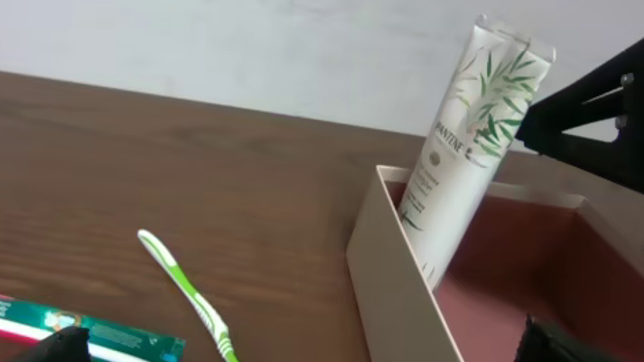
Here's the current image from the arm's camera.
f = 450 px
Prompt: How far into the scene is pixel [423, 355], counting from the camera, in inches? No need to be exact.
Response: Roughly 9 in.

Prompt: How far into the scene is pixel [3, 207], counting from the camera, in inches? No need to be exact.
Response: Roughly 13 in.

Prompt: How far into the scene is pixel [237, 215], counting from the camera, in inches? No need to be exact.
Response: Roughly 16 in.

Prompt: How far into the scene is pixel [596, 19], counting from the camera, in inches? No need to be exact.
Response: Roughly 24 in.

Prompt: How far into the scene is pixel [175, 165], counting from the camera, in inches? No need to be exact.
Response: Roughly 18 in.

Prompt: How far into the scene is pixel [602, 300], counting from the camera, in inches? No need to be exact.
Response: Roughly 14 in.

